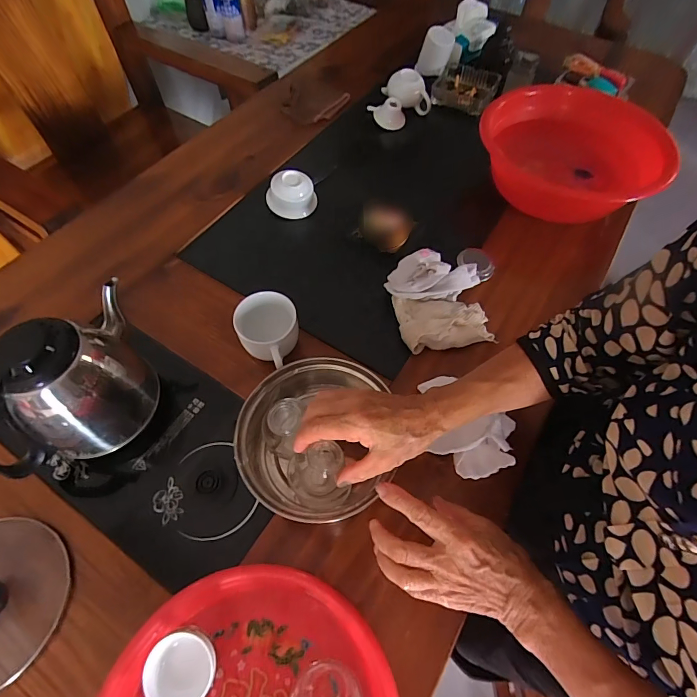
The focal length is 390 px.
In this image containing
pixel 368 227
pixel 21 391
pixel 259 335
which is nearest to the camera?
pixel 21 391

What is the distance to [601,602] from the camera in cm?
32.1

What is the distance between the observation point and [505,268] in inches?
23.98

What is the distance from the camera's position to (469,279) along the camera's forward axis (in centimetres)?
55.2

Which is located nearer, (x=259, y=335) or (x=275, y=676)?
(x=275, y=676)

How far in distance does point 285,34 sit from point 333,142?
0.775m

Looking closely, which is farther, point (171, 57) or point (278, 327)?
point (171, 57)

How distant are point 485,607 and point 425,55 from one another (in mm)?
974

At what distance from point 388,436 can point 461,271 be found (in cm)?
31.5

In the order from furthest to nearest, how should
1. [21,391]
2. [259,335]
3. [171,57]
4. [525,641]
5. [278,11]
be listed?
1. [278,11]
2. [171,57]
3. [259,335]
4. [21,391]
5. [525,641]

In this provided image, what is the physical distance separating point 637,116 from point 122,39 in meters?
1.237

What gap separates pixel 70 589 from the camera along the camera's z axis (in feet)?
1.304

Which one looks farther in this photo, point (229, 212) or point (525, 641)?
point (229, 212)

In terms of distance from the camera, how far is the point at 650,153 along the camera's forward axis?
624mm

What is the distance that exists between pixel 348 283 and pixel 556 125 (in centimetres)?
48.9

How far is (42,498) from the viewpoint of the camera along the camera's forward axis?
16.95 inches

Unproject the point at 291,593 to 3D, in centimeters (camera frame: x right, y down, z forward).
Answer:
(-5.7, 24.5, 39.0)

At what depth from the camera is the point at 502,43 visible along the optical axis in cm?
84.7

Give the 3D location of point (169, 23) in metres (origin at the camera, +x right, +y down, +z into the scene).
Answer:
(-0.575, -1.046, 1.282)

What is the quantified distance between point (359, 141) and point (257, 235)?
31.9 centimetres

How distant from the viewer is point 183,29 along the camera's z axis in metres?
1.258

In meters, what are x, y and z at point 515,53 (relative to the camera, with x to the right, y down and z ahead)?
(0.365, -0.647, 0.856)

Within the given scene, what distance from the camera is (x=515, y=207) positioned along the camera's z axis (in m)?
0.648
